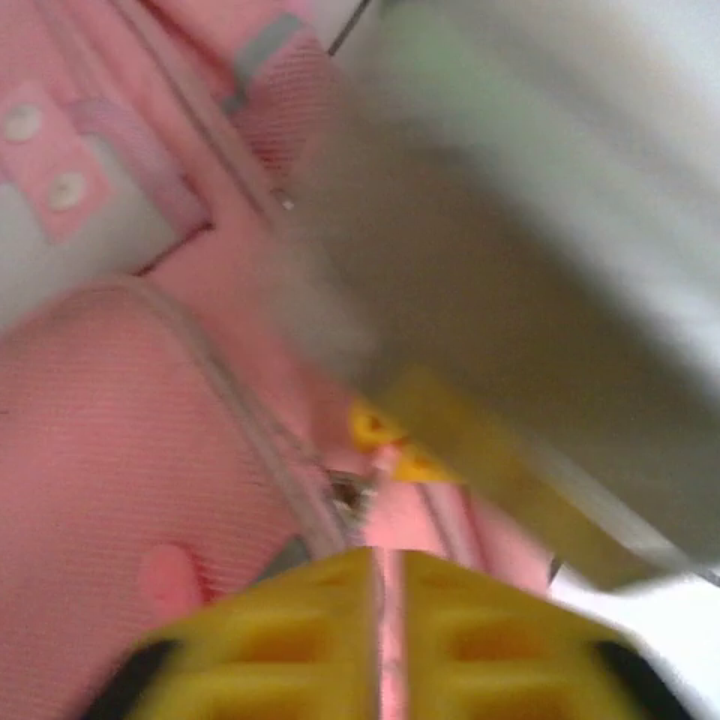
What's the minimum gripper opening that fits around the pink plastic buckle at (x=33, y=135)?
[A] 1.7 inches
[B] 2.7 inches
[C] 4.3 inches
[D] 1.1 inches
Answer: [D]
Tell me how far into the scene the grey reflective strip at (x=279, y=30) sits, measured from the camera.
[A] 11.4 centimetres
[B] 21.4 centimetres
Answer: [B]
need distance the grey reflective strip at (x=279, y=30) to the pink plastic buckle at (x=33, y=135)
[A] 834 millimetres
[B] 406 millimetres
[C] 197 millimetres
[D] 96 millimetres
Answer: [D]
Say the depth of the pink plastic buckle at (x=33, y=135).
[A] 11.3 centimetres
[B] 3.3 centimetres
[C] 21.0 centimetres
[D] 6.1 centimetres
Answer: [C]
